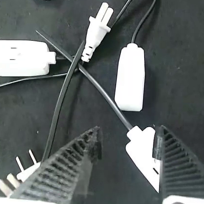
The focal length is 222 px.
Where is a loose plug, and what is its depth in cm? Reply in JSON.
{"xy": [95, 31], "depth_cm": 20.3}
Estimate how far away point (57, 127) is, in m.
0.205
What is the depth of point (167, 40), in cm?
20.3
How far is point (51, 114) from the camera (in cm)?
20.9
